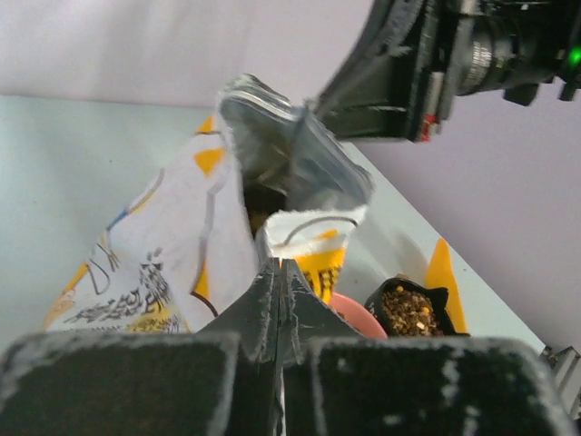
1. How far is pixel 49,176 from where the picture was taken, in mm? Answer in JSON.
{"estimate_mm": 468}
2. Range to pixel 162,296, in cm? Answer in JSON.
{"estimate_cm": 18.4}
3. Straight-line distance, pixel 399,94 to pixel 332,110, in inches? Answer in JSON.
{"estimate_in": 1.9}
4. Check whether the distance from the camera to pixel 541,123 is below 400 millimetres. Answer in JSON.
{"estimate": false}
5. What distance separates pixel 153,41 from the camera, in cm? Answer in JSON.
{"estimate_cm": 61.0}
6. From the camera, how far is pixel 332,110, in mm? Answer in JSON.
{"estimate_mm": 269}
